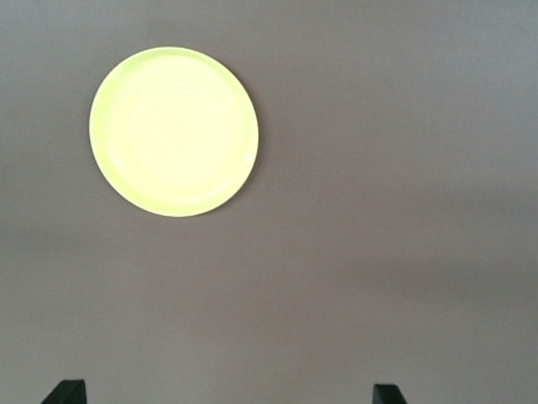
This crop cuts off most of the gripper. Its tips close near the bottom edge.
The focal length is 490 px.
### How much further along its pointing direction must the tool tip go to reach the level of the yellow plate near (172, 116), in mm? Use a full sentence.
The yellow plate near (172, 116) lies ahead of the gripper tips, along the gripper axis, by 396 mm.

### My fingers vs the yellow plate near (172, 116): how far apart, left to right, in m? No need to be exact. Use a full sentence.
Lining my fingers up with the yellow plate near (172, 116) takes a sideways move of 0.09 m left.

